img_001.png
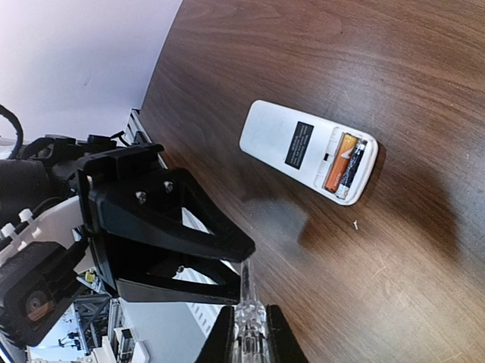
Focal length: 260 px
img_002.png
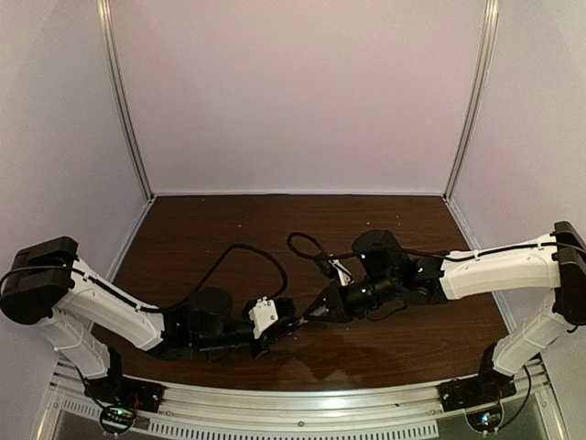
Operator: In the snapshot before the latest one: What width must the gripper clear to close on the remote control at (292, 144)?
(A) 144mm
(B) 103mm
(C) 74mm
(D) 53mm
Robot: D
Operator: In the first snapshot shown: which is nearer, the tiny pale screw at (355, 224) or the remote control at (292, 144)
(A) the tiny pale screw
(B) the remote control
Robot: A
